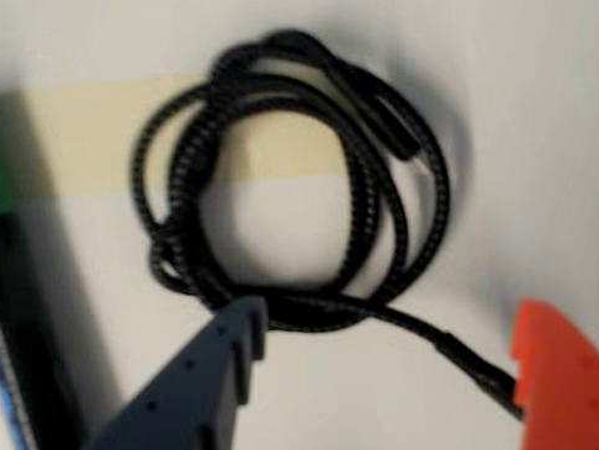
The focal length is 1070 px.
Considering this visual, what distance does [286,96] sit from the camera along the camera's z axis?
259 millimetres

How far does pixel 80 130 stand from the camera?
27.0 cm

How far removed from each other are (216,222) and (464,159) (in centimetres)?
6.4

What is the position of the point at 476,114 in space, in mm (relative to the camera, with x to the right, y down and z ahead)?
(42, -27, 256)

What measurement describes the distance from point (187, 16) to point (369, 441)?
11.6 centimetres

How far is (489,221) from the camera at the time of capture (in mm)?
258

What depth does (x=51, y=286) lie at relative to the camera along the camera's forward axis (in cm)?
27.6

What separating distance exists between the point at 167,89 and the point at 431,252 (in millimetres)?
77

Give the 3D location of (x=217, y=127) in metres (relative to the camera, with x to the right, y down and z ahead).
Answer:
(-0.020, -0.024, 0.259)

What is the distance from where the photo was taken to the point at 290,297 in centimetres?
26.2

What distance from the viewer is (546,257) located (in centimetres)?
25.8

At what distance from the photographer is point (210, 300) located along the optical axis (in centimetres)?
26.0

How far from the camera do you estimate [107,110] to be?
0.882 ft

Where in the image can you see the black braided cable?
(391, 118)

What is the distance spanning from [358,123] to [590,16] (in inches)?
2.35
